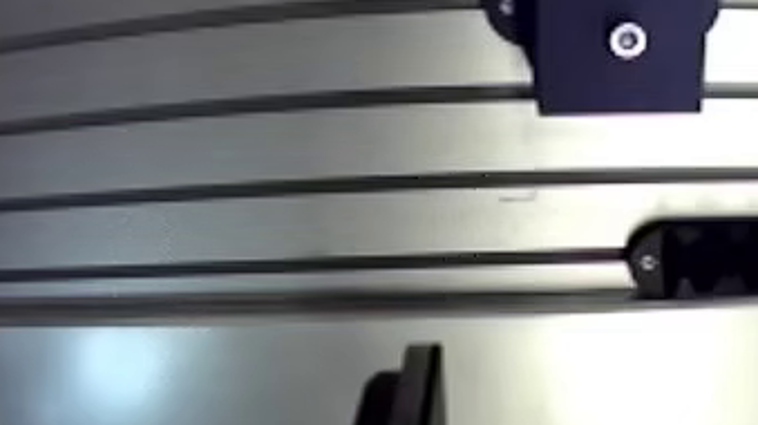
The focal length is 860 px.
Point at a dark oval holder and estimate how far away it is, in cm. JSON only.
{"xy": [712, 253], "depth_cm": 48.0}
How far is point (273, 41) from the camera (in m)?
0.42
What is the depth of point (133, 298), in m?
0.50
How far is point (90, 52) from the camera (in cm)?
41.9
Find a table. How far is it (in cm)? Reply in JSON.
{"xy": [119, 124], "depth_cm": 44.2}
